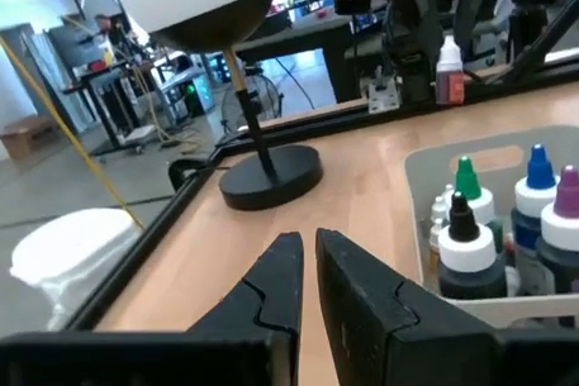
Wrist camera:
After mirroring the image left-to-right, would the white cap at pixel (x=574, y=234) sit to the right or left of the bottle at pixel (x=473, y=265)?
left

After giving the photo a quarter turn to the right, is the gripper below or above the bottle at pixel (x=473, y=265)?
above

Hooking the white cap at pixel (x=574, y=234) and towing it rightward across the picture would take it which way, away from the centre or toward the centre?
away from the centre

